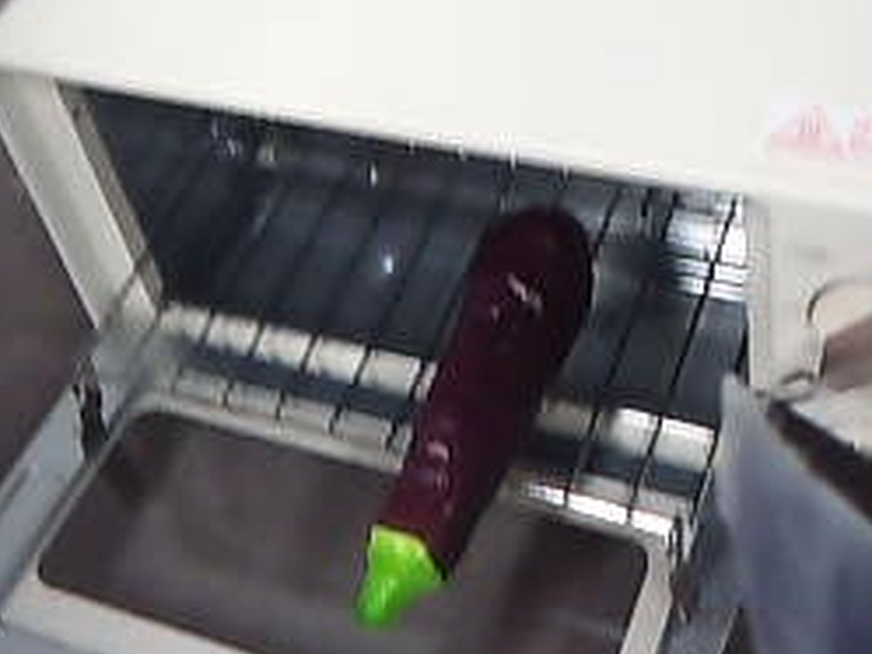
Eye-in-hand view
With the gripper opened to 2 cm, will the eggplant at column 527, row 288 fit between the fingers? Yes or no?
No
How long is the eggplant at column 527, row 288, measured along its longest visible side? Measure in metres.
I'd put the eggplant at column 527, row 288 at 0.148 m.
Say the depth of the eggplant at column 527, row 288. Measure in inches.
Looks like 22.0 in.
